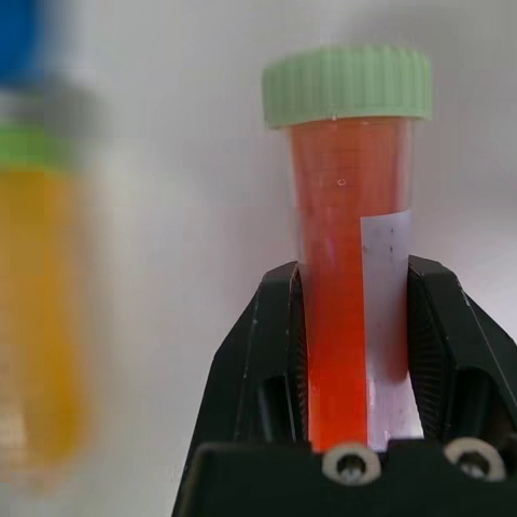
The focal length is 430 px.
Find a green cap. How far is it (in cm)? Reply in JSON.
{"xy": [335, 81], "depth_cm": 7.2}
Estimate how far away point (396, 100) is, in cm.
7.5
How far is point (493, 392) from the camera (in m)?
0.063
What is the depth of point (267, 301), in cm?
8.0
